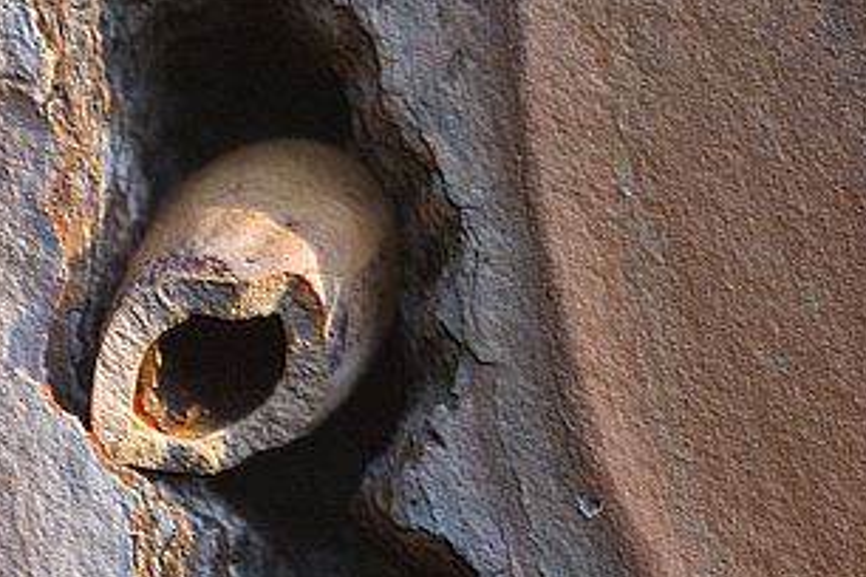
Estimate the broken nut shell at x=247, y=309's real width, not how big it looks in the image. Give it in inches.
0.5
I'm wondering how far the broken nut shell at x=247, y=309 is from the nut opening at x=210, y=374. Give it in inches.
0.3
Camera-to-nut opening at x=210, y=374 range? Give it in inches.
5.0
